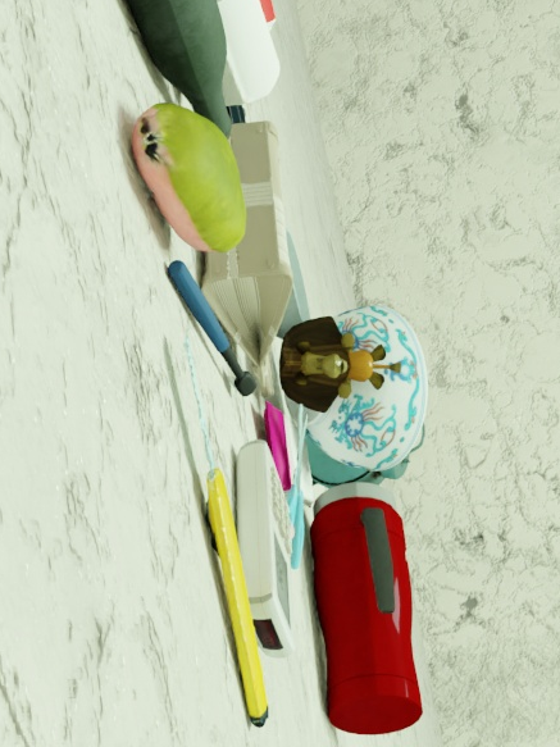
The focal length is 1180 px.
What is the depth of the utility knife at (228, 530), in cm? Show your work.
Edges: (186, 333), (260, 727)
Physical span parallel to the image plane ≈ 22.1 cm
Span in the image = √((260 - 186)² + (727 - 333)²) = 401 px
Depth = focal length × physical span / span in the image = 1180 × 22.1 / 401 = 65.0 cm
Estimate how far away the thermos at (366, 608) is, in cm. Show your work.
Edges: (350, 483), (378, 733)
Physical span parallel to the image plane ≈ 21.4 cm
Span in the image = √((378 - 350)² + (733 - 483)²) = 252 px
Depth = focal length × physical span / span in the image = 1180 × 21.4 / 252 = 100.2 cm
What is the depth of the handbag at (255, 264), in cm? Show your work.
Edges: (262, 121), (262, 395)
Physical span parallel to the image plane ≈ 21.1 cm
Span in the image = 395 - 121 = 274 px
Depth = focal length × physical span / span in the image = 1180 × 21.1 / 274 = 90.9 cm
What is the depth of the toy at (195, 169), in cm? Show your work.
Edges: (158, 103), (232, 250)
Physical span parallel to the image plane ≈ 9.6 cm
Span in the image = √((232 - 158)² + (250 - 103)²) = 165 px
Depth = focal length × physical span / span in the image = 1180 × 9.6 / 165 = 68.7 cm
